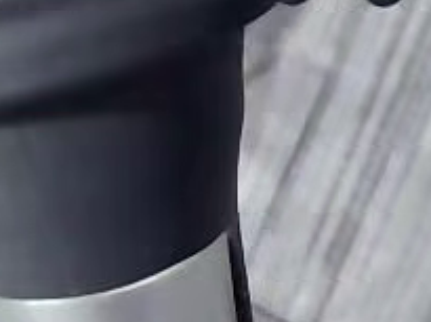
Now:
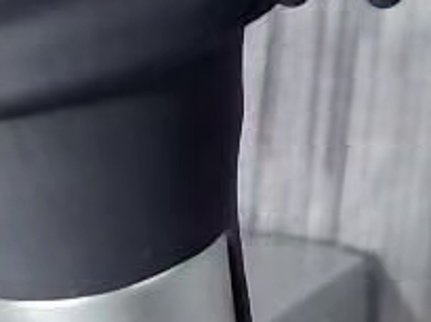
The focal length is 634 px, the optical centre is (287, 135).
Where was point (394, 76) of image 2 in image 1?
[417, 199]
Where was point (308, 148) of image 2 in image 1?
[315, 238]
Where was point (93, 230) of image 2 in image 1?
on the gripper
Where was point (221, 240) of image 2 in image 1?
on the gripper
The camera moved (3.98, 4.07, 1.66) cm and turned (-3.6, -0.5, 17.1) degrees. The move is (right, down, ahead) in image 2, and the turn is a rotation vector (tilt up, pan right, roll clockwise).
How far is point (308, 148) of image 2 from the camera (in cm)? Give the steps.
Same point in image 1: (315, 238)
Lens distortion: small
Without the rotation = (315, 238) rotated by (3.6, 0.5, -17.1) degrees = (343, 185)
Shift in y = 185 − 148 = 37 px
Pixels from centre = 185 − 135 = 50 px
Depth = (focal length × move down − pixels from centre × move ahead) / shift = (634 × 4.07 − 50 × 1.66) / 37 = (2580.38 − 83) / 37 = 2497.38 / 37 = 67.5 cm
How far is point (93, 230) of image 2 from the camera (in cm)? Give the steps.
Same point in image 1: it moves with the camera, so can't triangulate
Depth by eye ≈ 6.1 cm
